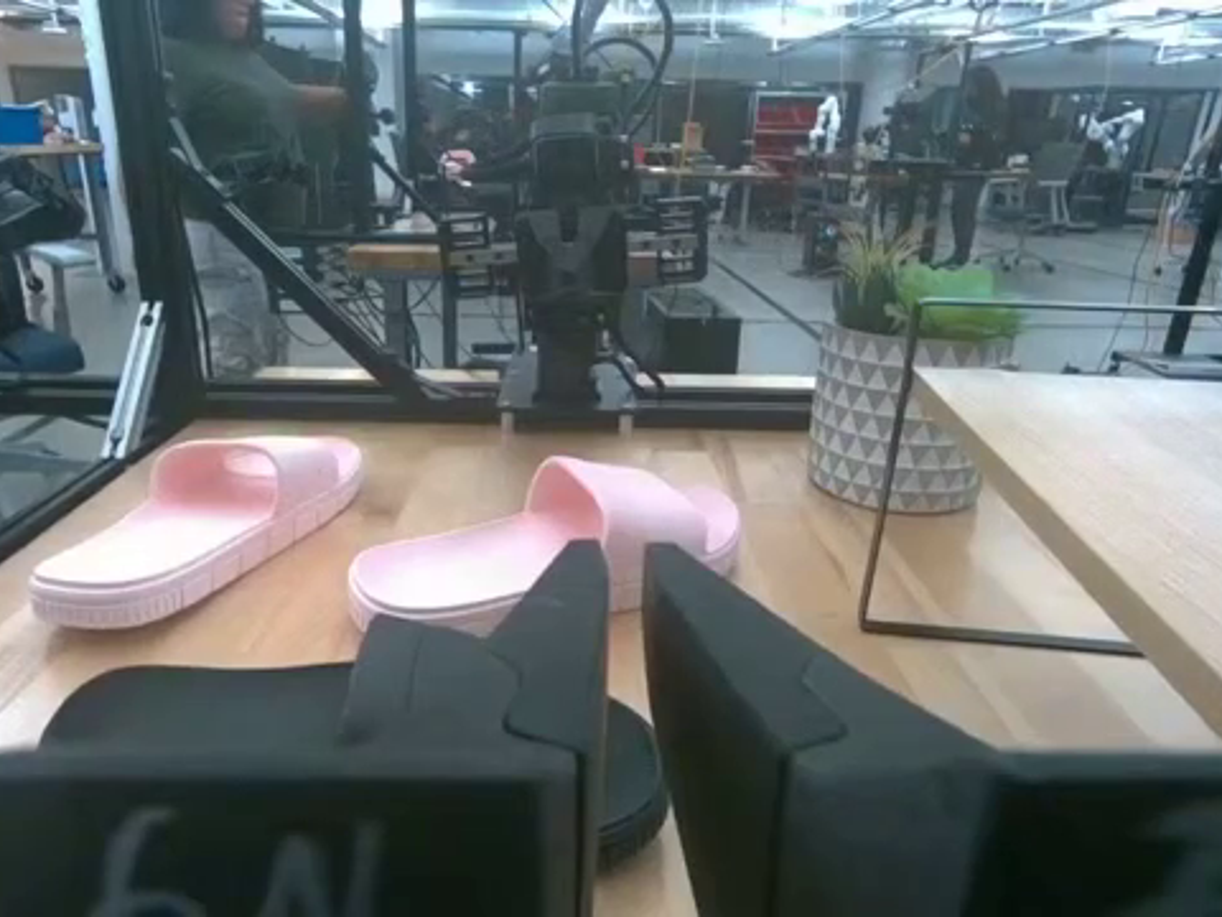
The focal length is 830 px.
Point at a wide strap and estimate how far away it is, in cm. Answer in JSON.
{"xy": [640, 508], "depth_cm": 45.5}
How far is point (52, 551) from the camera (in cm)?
51.8
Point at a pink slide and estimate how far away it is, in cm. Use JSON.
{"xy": [243, 492], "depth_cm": 52.3}
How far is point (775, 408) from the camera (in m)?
0.76
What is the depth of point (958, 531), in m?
0.57
